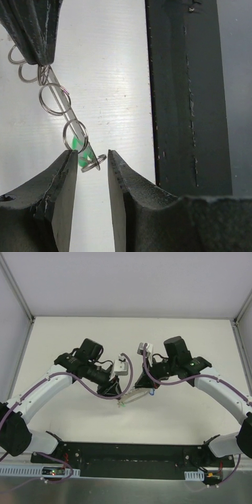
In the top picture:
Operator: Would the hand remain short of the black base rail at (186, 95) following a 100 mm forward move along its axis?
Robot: Yes
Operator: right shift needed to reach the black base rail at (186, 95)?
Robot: Yes
